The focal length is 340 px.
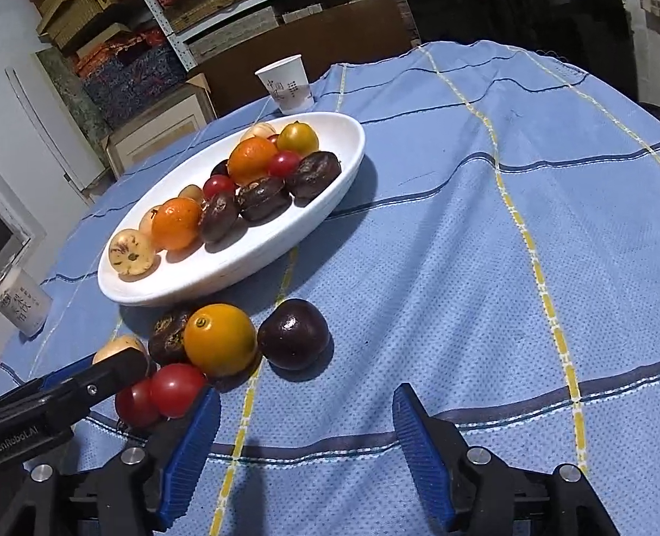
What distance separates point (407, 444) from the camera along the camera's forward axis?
0.307 feet

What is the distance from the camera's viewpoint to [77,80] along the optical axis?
1165 mm

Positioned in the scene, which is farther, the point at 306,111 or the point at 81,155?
the point at 81,155

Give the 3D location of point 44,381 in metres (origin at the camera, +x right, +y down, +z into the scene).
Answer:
(-0.192, 0.071, 0.154)

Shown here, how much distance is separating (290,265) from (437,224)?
0.306 feet

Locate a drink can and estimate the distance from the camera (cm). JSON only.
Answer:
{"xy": [21, 302], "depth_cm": 28.0}

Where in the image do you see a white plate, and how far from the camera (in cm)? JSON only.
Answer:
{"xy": [176, 294], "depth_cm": 17.2}

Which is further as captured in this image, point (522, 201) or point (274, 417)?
point (522, 201)

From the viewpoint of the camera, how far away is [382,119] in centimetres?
34.1

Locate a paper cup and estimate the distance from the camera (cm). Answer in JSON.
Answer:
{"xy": [287, 82], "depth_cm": 43.0}

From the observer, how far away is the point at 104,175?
1390 mm

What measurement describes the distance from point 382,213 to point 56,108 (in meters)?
1.756

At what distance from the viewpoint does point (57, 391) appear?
0.324 ft

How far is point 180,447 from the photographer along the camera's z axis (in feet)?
0.238

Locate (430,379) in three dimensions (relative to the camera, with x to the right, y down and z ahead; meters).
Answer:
(0.041, 0.044, 0.126)

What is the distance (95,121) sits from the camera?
4.297 feet

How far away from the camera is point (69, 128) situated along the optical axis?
116.4 centimetres

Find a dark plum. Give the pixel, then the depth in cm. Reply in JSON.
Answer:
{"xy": [294, 334], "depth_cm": 14.3}

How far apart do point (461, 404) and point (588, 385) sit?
0.056m

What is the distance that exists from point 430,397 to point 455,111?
0.295 meters

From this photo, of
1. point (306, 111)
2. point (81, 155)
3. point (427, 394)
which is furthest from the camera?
point (81, 155)
